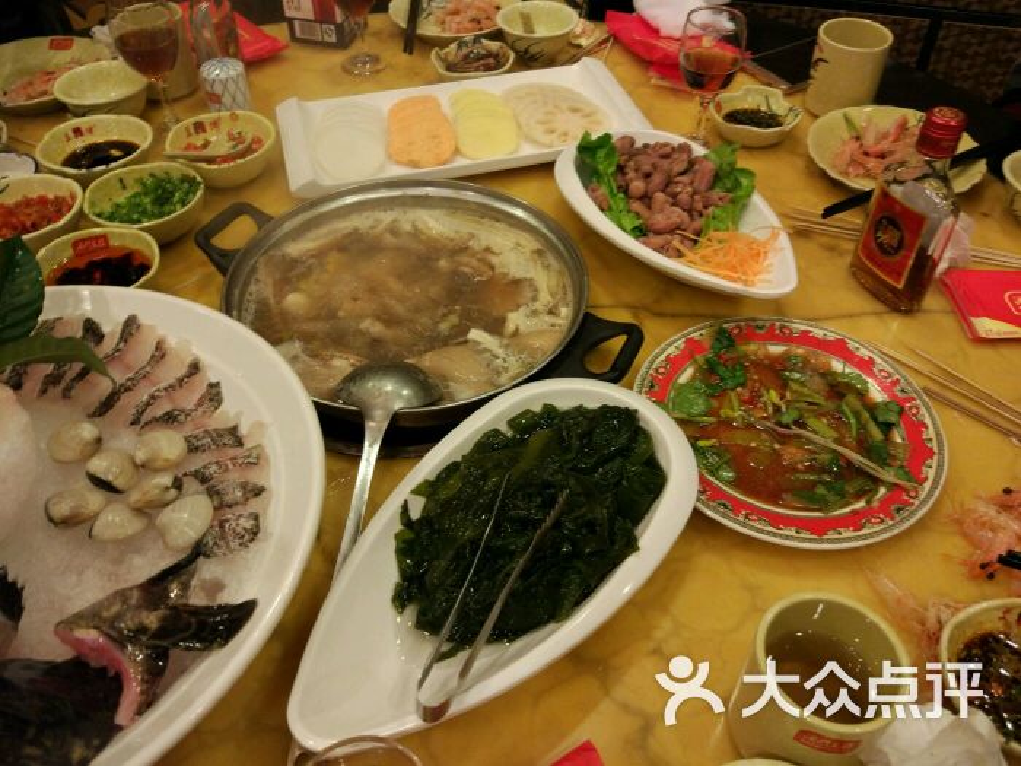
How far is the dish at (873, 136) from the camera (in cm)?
84.4
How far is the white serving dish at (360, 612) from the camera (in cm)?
52.3
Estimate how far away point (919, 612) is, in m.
0.506
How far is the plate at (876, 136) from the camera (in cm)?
84.4
